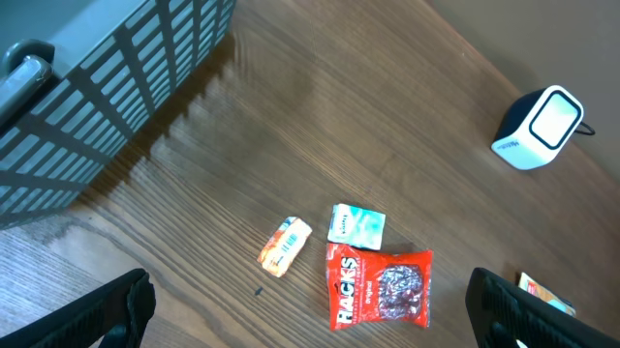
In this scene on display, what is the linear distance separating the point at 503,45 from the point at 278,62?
1.378 feet

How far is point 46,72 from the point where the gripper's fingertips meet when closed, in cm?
14.0

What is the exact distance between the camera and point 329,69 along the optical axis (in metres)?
0.49

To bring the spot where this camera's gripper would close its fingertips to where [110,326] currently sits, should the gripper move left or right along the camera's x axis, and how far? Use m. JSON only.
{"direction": "left", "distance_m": 0.049}

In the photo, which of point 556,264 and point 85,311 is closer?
point 85,311

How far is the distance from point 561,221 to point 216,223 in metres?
0.63

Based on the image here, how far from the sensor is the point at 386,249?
1.564 feet

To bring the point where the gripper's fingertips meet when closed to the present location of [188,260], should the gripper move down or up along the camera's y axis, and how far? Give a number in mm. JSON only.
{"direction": "down", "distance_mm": 74}

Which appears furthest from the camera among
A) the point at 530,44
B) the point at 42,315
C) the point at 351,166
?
the point at 530,44

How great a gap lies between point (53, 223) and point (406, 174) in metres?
0.48

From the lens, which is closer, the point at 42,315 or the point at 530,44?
the point at 42,315

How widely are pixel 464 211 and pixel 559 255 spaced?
0.755 ft

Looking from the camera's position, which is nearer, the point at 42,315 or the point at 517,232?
the point at 42,315

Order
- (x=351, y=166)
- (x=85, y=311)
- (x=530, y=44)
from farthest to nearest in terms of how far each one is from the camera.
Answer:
(x=530, y=44) > (x=351, y=166) > (x=85, y=311)

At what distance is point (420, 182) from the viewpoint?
51.2cm

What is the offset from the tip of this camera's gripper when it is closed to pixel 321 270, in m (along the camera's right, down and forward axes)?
(0.015, 0.101, 0.347)

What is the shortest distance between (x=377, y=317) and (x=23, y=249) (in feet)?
1.41

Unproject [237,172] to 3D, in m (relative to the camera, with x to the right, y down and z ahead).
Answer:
(-0.099, -0.003, 0.426)

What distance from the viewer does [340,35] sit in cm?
50.4

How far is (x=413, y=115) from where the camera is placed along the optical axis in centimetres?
52.5

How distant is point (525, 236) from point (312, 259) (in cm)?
40.5

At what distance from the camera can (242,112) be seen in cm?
43.9

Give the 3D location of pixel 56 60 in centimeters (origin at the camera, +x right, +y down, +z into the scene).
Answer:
(-11.4, -5.1, 13.9)

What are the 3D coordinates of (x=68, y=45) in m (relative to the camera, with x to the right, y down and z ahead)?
(-0.111, -0.059, 0.141)

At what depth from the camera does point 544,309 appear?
67 mm

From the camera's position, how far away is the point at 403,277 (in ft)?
1.44

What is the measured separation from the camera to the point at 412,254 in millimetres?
467
